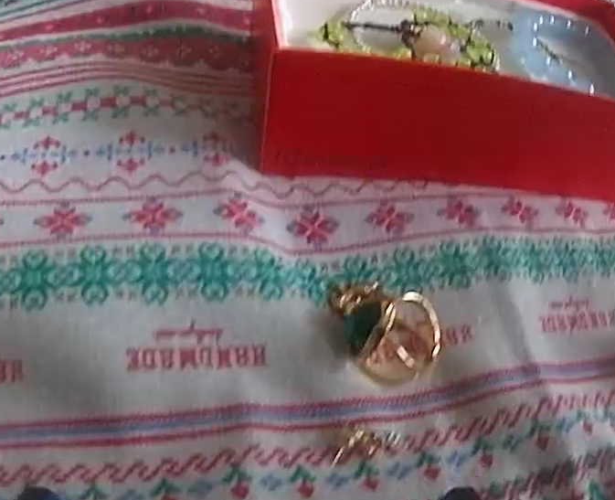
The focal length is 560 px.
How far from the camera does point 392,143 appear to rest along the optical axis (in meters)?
0.198

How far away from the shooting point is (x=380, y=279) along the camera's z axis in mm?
187

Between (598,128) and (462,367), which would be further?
(598,128)

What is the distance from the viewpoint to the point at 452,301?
0.606ft

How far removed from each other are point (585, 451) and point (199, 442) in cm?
12.0

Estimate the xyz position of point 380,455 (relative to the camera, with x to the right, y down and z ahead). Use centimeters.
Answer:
(2.1, 5.6, 14.8)

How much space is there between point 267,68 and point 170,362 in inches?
3.81

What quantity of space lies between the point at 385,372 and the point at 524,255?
75 millimetres

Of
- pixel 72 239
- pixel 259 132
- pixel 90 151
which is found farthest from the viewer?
pixel 259 132

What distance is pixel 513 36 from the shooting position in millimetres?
225

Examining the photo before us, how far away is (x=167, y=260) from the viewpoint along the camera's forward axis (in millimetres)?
164

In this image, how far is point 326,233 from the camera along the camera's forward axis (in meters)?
0.195

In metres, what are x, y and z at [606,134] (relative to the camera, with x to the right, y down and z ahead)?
(0.117, -0.049, 0.196)

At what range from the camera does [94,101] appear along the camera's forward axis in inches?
7.81

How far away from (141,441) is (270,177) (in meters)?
0.108

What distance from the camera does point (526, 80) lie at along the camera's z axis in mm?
175

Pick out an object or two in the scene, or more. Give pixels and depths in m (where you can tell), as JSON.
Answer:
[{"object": "blue bead bracelet", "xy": [564, 50]}, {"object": "green stone", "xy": [364, 325], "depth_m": 0.164}, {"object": "red box", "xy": [463, 128], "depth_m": 0.193}, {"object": "green bead bracelet", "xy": [408, 32]}]

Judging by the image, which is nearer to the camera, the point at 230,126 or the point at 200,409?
the point at 200,409
